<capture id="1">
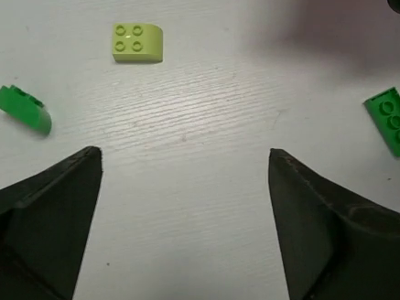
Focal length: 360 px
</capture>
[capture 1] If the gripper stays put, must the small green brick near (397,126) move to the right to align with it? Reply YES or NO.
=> NO
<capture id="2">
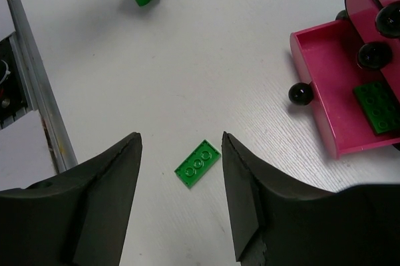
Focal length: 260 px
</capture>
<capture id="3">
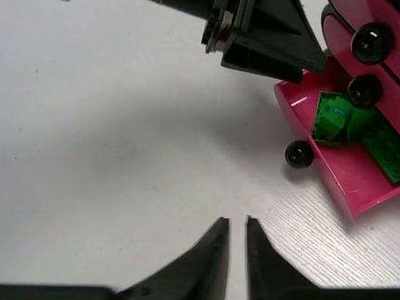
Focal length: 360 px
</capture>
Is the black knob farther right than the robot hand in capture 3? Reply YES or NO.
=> YES
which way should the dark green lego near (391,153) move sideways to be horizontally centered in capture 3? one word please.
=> left
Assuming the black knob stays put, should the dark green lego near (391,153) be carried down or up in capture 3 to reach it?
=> up
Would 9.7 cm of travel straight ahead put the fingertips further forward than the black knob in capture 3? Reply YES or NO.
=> NO
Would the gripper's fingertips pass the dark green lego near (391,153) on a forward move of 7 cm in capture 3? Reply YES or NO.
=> NO
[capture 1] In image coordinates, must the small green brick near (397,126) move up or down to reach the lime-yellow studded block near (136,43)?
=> up
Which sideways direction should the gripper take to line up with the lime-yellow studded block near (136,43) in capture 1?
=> left
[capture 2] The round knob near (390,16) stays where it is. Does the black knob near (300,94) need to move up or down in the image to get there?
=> up
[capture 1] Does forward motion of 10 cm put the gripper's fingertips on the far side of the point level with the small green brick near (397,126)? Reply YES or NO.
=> NO
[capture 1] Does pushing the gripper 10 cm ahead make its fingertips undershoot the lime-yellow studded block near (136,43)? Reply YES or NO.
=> YES
